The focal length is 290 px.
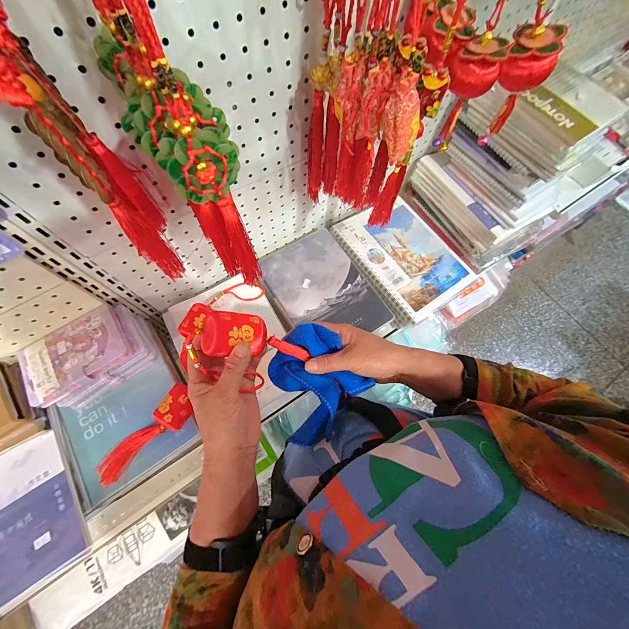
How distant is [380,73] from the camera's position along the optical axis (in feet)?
0.90

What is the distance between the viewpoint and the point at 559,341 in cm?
141.4

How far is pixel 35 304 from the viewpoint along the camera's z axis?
39.8 cm

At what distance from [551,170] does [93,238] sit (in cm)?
71.5

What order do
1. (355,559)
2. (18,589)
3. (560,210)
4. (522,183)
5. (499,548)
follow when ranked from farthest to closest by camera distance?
1. (560,210)
2. (522,183)
3. (18,589)
4. (355,559)
5. (499,548)

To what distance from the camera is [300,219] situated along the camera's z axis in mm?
606

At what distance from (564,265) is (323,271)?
5.392ft

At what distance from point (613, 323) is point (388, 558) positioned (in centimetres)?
192.6

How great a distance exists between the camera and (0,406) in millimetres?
410

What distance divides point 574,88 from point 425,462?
0.65m

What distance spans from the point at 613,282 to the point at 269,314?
6.495ft

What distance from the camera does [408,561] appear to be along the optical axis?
191 mm

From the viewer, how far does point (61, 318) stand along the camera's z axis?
17.52 inches

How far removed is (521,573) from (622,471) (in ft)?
0.32

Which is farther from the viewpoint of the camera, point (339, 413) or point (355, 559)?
point (339, 413)

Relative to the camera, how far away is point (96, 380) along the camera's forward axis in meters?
0.44

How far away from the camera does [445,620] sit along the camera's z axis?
0.520ft

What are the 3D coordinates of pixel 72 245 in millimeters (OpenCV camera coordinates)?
(-308, -87, 366)

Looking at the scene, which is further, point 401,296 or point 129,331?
point 401,296

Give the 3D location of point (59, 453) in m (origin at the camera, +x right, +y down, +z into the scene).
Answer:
(-0.391, 0.213, 0.440)

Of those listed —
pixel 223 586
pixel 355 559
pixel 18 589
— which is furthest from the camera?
pixel 18 589

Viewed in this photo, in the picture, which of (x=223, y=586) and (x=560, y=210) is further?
(x=560, y=210)

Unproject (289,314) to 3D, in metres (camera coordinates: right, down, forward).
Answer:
(-0.049, 0.000, 0.570)
